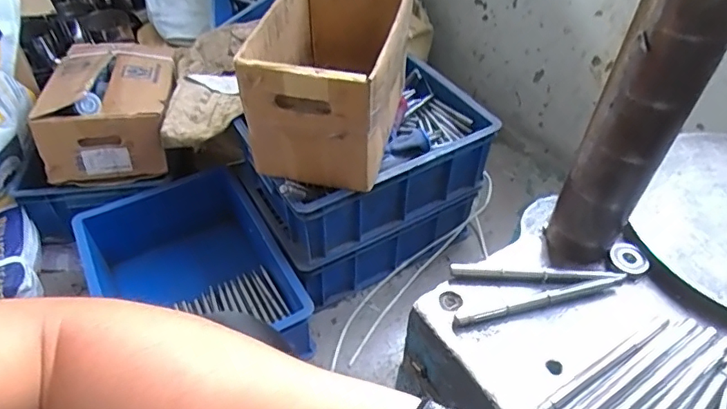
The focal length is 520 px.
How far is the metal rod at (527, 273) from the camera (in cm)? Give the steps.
Edge pixels: (450, 269), (627, 275)
True size ~ 16.7 cm
Size in the image = sqrt((627 - 450)**2 + (275 - 269)**2) = 177 px
Depth = focal length * true size / size in the image = 520 * 16.7 / 177 = 49.1 cm
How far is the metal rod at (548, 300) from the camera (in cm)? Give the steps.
Edge pixels: (452, 319), (624, 280)
True size ~ 16.0 cm
Size in the image = sqrt((624 - 452)**2 + (319 - 280)**2) = 176 px
Depth = focal length * true size / size in the image = 520 * 16.0 / 176 = 47.3 cm
